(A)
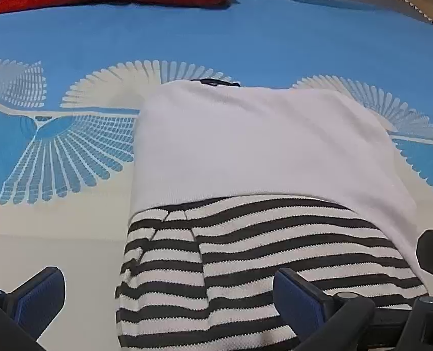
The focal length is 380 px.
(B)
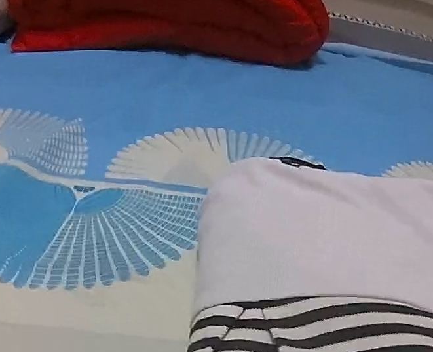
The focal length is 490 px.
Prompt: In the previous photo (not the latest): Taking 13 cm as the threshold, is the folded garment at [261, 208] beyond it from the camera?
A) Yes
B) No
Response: A

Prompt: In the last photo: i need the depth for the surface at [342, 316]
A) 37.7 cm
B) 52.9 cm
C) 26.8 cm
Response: C

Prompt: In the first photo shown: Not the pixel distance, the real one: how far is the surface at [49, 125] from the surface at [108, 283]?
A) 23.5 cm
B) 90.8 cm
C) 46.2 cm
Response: A

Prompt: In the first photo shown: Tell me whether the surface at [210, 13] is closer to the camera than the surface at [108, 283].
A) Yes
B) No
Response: B

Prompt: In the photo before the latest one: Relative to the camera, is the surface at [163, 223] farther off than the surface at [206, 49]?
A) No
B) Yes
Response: A

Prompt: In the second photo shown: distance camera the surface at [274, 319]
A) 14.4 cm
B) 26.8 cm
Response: B

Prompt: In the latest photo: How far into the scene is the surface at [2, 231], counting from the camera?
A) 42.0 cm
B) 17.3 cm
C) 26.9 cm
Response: A

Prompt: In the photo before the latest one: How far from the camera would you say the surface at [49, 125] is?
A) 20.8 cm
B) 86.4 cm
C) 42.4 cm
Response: C

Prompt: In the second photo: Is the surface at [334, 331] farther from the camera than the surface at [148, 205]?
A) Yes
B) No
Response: B

